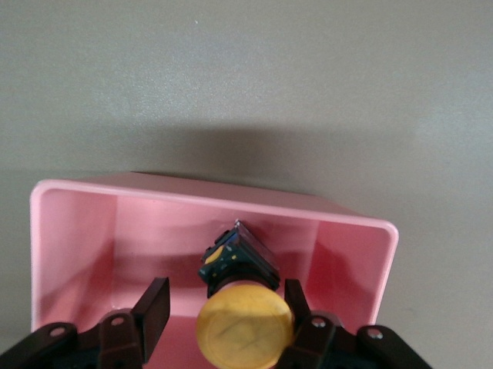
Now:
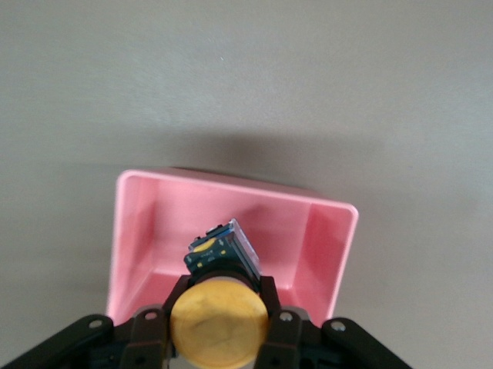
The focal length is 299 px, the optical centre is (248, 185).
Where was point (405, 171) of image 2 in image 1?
[441, 169]
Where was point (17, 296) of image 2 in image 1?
out of view
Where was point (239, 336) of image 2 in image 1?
moved
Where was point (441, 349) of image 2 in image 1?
out of view
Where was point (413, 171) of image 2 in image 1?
[450, 168]
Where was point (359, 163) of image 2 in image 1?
[382, 160]
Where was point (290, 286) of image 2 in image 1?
hidden
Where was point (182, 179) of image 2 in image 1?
[135, 191]
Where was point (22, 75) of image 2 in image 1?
out of view
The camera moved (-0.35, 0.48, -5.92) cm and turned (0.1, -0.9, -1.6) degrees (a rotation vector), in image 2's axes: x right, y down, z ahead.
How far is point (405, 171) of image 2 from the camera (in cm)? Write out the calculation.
In image 1: (441, 169)
Lens distortion: small
With the camera's turn undone = (441, 169) rotated by (-0.1, 0.9, 1.6) degrees = (448, 175)
Disparity in x = 448 - 405 = 43 px
Pixels from centre = 448 - 248 = 200 px
Depth = (focal length * move right - pixels from centre * move ahead) / disparity = (299 * (-0.35) - 200 * (-5.92)) / 43 = (-104.65 - (-1184)) / 43 = 1079.35 / 43 = 25.1 cm
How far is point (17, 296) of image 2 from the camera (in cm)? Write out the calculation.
In image 1: out of view, so can't triangulate
Estimated depth ≈ 24.9 cm
